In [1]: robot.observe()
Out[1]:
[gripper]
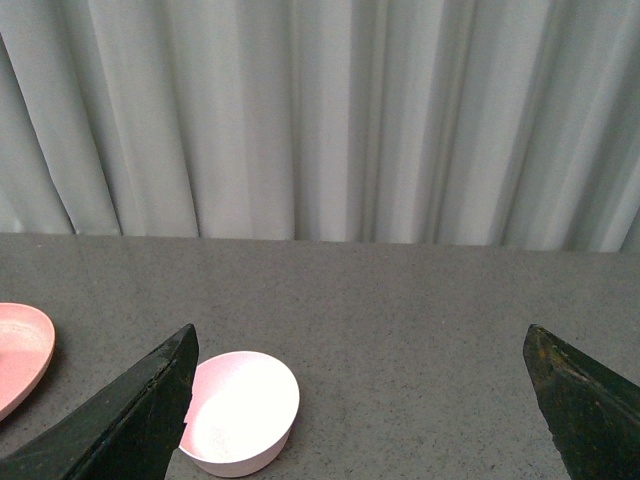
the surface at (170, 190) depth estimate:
26.0 inches
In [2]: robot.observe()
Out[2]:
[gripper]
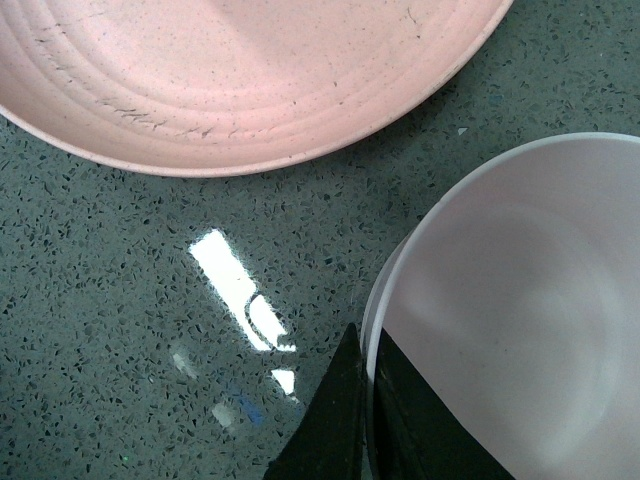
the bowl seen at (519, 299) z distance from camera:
5.3 inches
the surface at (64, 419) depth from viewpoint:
5.8 inches
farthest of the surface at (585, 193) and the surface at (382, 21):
the surface at (382, 21)
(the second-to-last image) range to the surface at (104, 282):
23.7 inches
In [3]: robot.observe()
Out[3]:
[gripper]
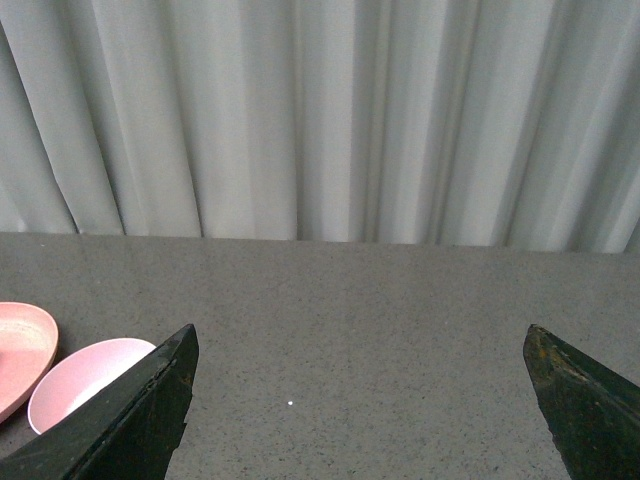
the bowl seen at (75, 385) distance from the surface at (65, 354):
3.5 inches
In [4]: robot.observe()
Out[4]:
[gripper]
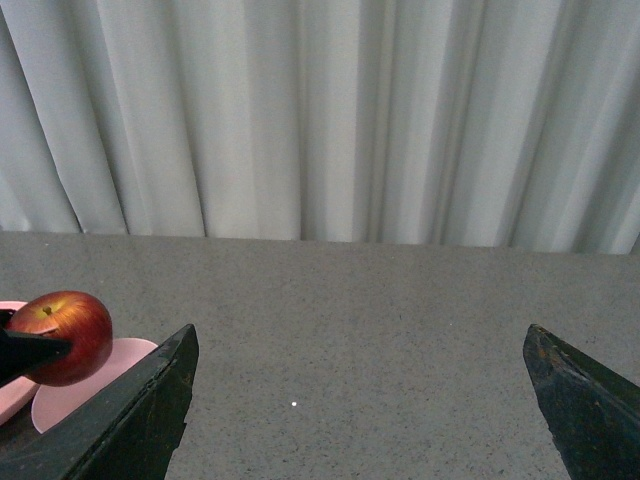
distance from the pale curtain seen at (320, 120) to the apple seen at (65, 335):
18.3 inches
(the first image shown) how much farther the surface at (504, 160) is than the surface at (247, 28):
4.4 inches
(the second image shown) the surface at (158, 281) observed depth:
6.0 inches
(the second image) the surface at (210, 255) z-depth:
6.0 inches
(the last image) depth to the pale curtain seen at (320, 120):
24.6 inches
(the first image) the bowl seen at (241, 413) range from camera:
16.0 inches
